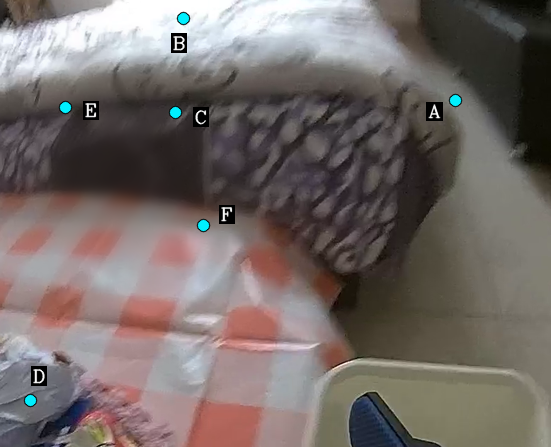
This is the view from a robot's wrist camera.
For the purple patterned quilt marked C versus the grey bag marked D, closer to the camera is the grey bag.
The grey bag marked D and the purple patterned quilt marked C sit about 47.0 centimeters from each other.
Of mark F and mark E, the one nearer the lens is mark F.
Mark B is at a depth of 125.4 centimeters.
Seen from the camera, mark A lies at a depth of 156.5 centimeters.
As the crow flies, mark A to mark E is 140.6 centimeters.
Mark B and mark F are 96.3 centimeters apart.
